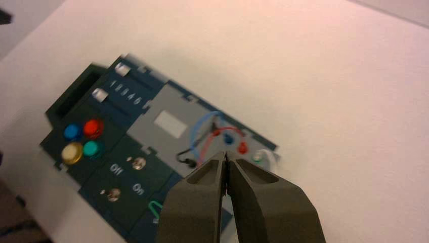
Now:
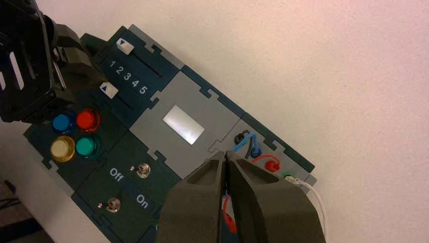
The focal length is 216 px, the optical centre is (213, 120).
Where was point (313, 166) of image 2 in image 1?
[276, 146]
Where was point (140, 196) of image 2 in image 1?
[137, 185]
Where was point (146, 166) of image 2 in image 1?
[141, 160]
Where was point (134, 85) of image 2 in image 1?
[130, 98]
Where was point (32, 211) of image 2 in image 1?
[40, 222]
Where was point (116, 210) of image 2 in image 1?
[116, 199]
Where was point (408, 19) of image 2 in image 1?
[345, 35]
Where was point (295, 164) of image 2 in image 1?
[261, 146]
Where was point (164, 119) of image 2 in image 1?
[155, 121]
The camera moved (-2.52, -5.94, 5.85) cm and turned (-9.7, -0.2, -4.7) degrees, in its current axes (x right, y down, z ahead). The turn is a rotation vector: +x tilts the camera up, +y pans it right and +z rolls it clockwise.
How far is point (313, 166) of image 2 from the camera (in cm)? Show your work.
Match in image 1: (276, 146)
Lens distortion: small
Without the rotation = (276, 146) rotated by (9.7, 0.2, 4.7) degrees = (275, 114)
Parallax in y = 114 - 166 = -52 px
Pixels from centre = 114 - 120 = -6 px
Depth = (focal length * move down - pixels from centre * move ahead) / parallax = (216 * (-5.94) - (-6) * 5.85) / (-52) = (-1283.04 - (-35.1)) / (-52) = -1247.94 / (-52) = 24.0 cm
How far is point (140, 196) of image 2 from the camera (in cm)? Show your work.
Match in image 1: (137, 185)
Lens distortion: small
Without the rotation = (137, 185) rotated by (9.7, 0.2, 4.7) degrees = (137, 141)
Parallax in y = 141 - 196 = -55 px
Pixels from centre = 141 - 120 = 21 px
Depth = (focal length * move down - pixels from centre * move ahead) / parallax = (216 * (-5.94) - 21 * 5.85) / (-55) = (-1283.04 - 122.85) / (-55) = -1405.89 / (-55) = 25.6 cm
